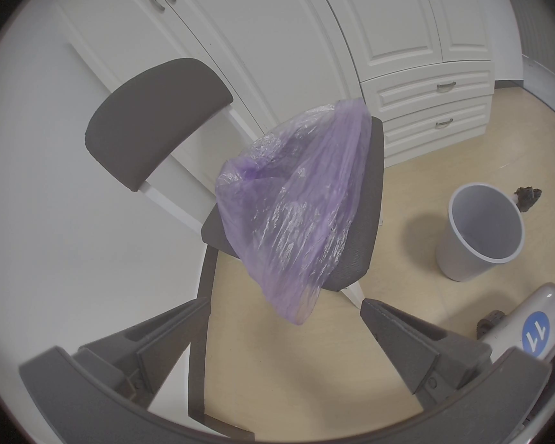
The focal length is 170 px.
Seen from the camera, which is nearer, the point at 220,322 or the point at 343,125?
the point at 343,125

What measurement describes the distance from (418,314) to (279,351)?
493mm

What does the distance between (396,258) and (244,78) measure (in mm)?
805

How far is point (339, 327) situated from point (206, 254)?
2.576 feet

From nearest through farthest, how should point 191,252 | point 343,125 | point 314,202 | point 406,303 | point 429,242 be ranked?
point 314,202, point 343,125, point 406,303, point 429,242, point 191,252

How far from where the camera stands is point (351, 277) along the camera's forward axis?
0.168 metres

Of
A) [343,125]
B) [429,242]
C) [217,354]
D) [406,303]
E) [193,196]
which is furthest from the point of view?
[193,196]

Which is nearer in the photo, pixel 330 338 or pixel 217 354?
pixel 330 338

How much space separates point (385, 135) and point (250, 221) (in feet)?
2.362

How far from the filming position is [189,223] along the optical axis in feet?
1.247

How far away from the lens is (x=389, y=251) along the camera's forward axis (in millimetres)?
527

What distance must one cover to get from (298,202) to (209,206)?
40.33 inches

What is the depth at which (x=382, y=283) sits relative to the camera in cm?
48.5

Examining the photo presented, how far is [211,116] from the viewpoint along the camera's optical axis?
395 mm

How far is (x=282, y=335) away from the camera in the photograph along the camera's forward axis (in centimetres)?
55.7

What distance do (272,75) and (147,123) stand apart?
406 mm

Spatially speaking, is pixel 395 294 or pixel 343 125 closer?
pixel 343 125

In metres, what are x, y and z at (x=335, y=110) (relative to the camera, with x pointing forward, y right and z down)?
(0.308, 0.125, -0.243)

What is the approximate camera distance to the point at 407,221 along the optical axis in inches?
21.39

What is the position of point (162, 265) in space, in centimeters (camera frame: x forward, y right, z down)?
(67.9, -53.8, 20.3)

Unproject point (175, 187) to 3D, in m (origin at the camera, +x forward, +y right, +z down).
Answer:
(0.864, -0.591, -0.195)

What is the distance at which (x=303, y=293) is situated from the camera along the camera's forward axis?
0.162m

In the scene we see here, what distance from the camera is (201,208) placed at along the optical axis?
3.372 ft
